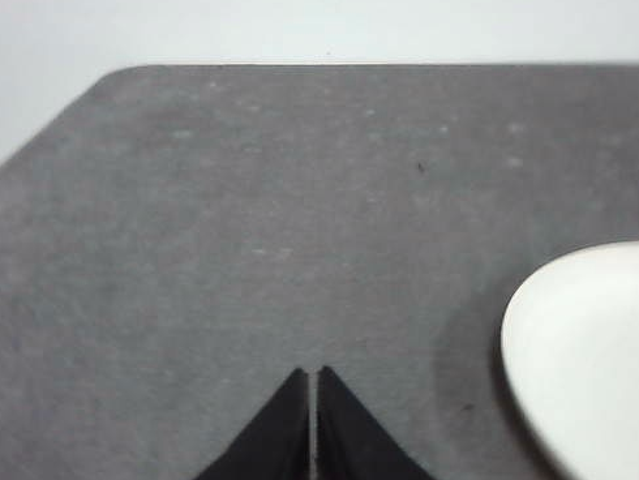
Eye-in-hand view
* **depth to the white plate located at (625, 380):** 28 centimetres
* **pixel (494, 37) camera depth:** 67 centimetres
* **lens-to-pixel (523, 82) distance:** 64 centimetres
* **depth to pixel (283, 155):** 49 centimetres
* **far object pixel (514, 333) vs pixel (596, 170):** Pixel (596, 170)
